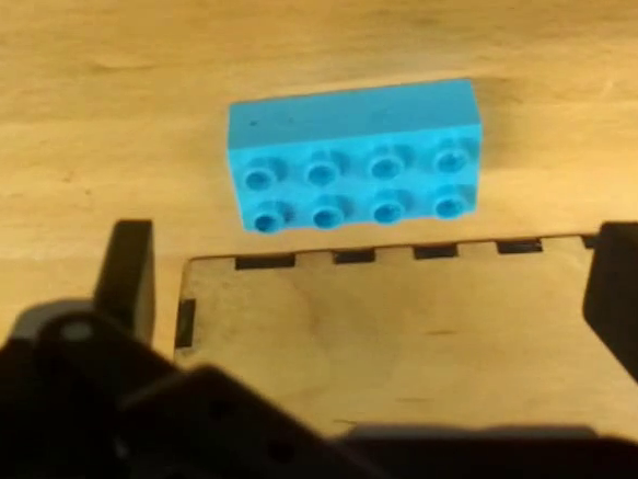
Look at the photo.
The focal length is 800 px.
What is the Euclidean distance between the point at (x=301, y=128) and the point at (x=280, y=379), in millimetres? 74
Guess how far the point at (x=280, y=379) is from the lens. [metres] 0.233
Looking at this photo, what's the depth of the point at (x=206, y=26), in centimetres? 19.7
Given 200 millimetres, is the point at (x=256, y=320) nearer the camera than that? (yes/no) no
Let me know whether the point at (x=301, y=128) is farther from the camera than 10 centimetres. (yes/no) yes
